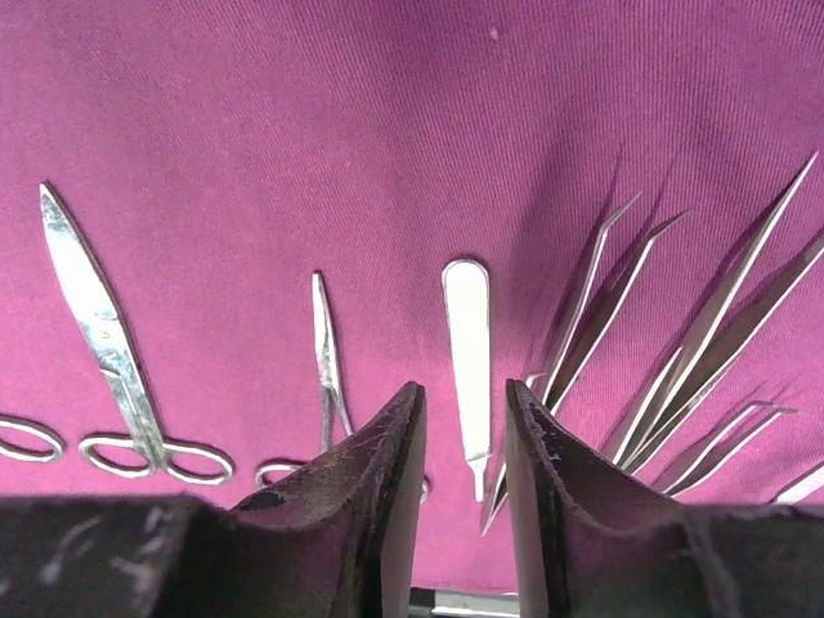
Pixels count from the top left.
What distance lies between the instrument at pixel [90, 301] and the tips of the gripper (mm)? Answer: 99 millimetres away.
